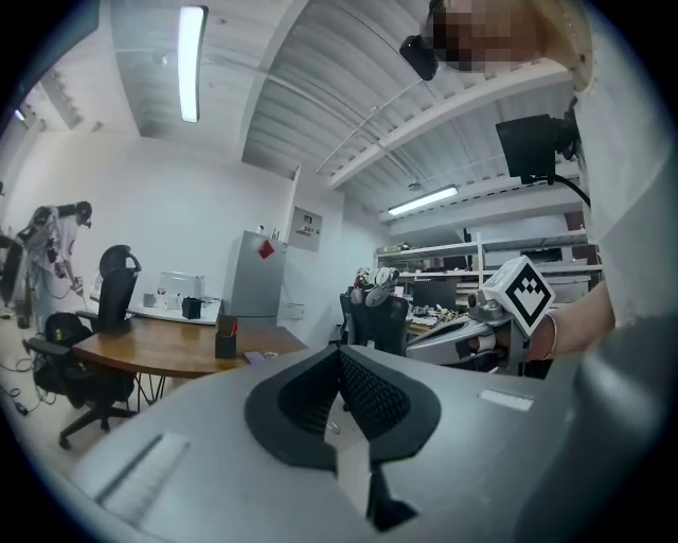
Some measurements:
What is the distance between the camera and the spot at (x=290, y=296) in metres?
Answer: 2.15 meters
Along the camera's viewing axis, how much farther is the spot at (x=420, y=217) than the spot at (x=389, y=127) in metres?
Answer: 1.88 meters
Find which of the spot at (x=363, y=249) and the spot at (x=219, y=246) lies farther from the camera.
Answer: the spot at (x=363, y=249)
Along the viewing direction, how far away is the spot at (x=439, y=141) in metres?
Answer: 1.54 meters
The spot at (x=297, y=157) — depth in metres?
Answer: 2.17 meters
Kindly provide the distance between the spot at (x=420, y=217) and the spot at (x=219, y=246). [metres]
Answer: 3.90 meters
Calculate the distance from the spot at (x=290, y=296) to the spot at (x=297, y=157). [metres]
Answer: 2.14 meters
